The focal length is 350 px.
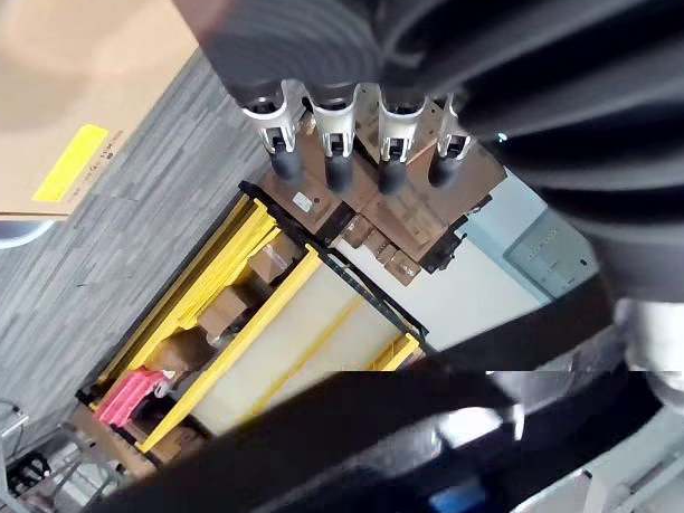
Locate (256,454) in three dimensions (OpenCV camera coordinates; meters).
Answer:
(-0.038, 0.089, 0.153)

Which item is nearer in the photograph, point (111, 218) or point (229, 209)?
point (111, 218)

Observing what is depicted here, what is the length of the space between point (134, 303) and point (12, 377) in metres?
0.538

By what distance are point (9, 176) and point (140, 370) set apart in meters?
1.971

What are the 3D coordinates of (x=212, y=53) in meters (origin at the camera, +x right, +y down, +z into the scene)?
(-0.031, -0.048, 0.086)

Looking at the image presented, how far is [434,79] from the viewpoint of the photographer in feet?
0.246

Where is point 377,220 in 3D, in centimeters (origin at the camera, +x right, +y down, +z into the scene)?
(18.2, -18.5, 181.1)

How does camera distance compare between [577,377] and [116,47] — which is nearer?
[577,377]

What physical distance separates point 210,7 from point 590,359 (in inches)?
9.19

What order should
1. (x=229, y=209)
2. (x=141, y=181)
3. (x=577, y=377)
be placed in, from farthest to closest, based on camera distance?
(x=229, y=209) > (x=141, y=181) > (x=577, y=377)

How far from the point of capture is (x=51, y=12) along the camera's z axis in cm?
23.5

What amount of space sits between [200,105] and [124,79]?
3.245ft

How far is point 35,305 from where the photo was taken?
1200 mm

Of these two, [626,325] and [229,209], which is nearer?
[626,325]

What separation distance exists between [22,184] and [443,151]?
348 millimetres

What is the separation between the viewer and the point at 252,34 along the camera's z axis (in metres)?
0.078

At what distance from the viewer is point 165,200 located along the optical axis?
1412 mm

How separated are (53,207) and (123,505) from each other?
0.325 m

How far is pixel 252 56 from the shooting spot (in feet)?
0.278

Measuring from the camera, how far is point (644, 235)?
0.300 feet

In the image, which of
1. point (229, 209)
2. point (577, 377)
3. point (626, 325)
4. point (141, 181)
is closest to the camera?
point (626, 325)

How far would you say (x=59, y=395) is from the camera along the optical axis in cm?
179.8

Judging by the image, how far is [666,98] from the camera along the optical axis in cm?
6.6
